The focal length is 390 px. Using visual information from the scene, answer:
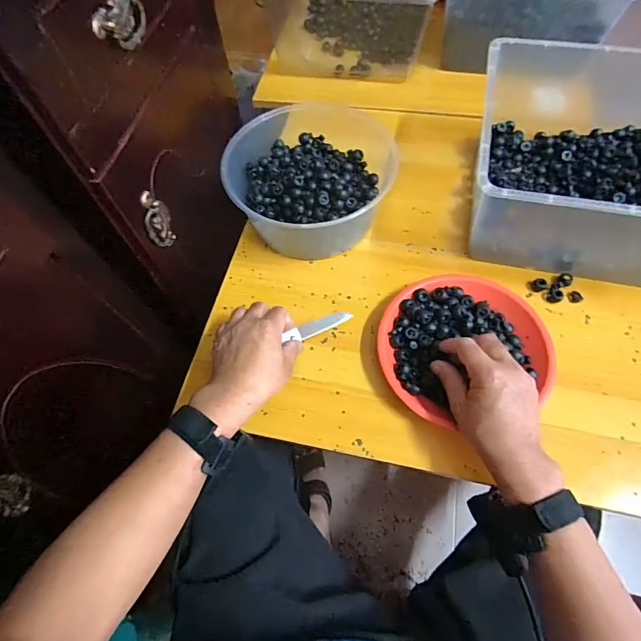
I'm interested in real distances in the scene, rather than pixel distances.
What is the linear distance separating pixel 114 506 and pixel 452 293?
0.412 metres

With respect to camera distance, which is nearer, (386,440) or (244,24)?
(386,440)

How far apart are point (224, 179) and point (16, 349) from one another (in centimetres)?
30.4

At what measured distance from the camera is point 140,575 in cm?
31.5

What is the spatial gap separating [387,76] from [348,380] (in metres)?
0.593

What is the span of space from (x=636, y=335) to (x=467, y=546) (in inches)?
14.00

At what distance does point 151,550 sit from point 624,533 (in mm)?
918

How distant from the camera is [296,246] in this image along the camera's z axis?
54.8cm

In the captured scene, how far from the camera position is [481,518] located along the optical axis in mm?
393

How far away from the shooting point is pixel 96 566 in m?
0.288

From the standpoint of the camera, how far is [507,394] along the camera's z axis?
1.194 ft

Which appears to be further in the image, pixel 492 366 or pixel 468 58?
pixel 468 58

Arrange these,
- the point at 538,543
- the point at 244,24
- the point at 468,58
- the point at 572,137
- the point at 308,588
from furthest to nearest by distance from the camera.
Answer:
the point at 244,24 → the point at 468,58 → the point at 572,137 → the point at 308,588 → the point at 538,543

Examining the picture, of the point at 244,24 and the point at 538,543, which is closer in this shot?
the point at 538,543

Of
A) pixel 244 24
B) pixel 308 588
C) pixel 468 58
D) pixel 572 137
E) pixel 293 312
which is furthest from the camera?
pixel 244 24

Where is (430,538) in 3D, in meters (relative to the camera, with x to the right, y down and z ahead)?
(0.229, 0.455, 0.815)

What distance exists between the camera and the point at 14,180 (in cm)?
35.1

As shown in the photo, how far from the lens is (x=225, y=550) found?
430 millimetres

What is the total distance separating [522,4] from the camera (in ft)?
2.055

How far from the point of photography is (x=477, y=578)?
0.482m

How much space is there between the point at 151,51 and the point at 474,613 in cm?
75.4

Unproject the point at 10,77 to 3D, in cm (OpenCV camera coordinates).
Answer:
(-24.6, -19.3, 31.1)

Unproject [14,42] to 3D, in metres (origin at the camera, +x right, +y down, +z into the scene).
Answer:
(-0.236, -0.214, 0.301)
